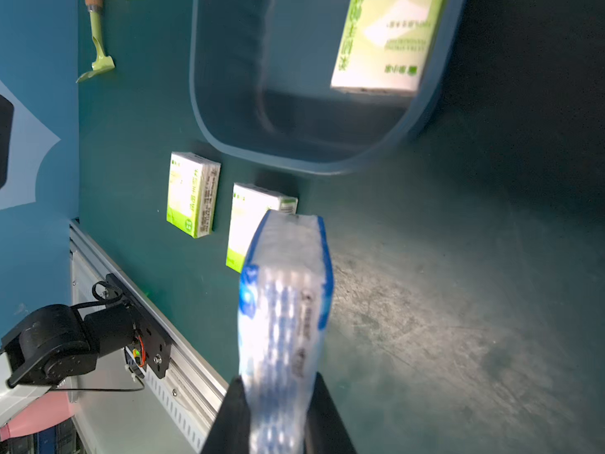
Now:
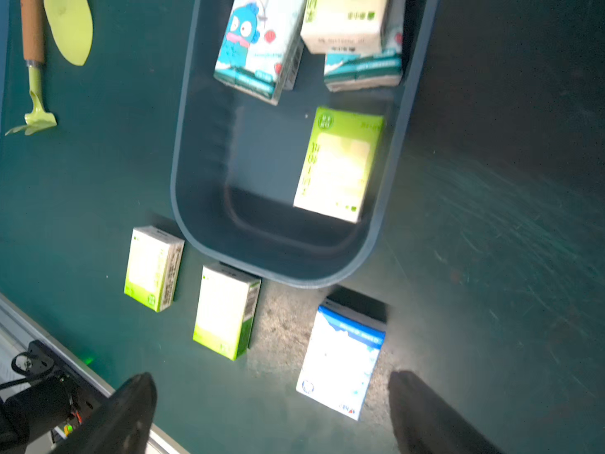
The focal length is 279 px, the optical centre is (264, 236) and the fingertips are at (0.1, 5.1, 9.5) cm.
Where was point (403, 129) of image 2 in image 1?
out of view
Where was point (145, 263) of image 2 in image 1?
[181, 186]
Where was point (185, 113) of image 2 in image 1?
out of view
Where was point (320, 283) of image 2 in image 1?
[356, 162]
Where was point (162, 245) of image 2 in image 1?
[195, 165]
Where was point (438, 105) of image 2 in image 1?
out of view
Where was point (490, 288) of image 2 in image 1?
out of view
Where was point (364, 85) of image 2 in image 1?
out of view
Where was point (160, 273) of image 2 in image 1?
[195, 196]
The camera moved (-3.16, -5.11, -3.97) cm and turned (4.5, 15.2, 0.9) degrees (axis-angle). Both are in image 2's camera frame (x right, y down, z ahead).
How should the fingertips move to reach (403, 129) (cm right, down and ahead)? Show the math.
Same point in image 1: out of view, so can't triangulate
Estimated depth ≈ 16.2 cm
Right of the camera ≈ 8.1 cm
Down from the camera ≈ -5.8 cm
From the fingertips = (right, down, depth) − fingertips = (8.1, -5.8, 16.2) − (0.1, 5.1, 9.5) = (8.0, -10.9, 6.7) cm
Between the fingers? no
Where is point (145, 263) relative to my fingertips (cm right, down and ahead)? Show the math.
Same point in image 1: (181, 186)
Lens distortion: small, but non-square pixels can throw off triangulation
Estimated depth ≈ 29.9 cm
Right of the camera ≈ -12.8 cm
Down from the camera ≈ 2.7 cm
From the fingertips = (right, down, depth) − fingertips = (-12.8, 2.7, 29.9) − (0.1, 5.1, 9.5) = (-12.9, -2.4, 20.4) cm
Between the fingers? no
